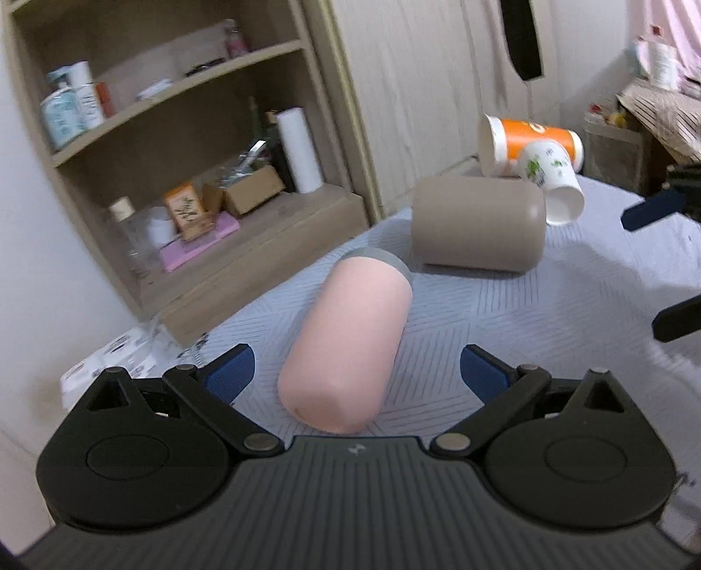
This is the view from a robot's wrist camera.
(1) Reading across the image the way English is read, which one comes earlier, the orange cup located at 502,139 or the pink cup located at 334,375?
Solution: The pink cup.
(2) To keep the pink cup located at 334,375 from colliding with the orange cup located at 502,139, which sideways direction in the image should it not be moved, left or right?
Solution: Right.
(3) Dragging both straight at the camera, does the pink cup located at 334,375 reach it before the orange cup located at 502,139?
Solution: Yes.
